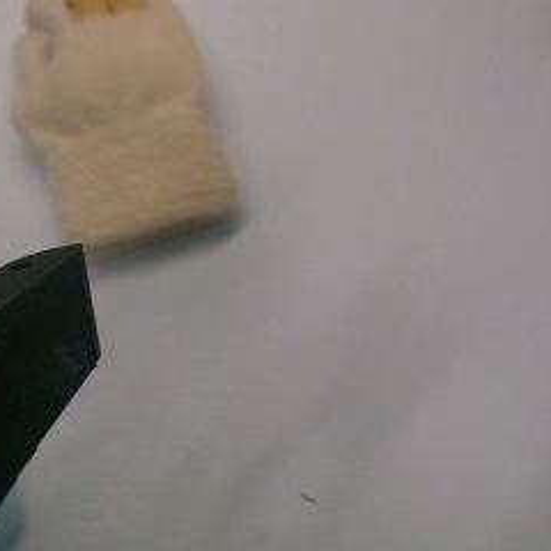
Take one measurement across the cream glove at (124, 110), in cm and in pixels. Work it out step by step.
Physical span: about 8.1 cm
Edge pixels: (29, 137), (206, 87)
Span in pixels = sqrt((206 - 29)^2 + (137 - 87)^2) = 184 px
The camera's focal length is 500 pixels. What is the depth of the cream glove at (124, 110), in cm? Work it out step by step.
Distance = focal length * physical span / span in pixels = 500 * 8.1 / 184 = 22.0 cm
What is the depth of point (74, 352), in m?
0.077
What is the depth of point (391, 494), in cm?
16.4
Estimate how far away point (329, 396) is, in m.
0.181
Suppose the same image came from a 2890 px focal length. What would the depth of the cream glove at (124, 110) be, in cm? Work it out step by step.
Distance = focal length * physical span / span in pixels = 2890 * 8.1 / 184 = 127.2 cm
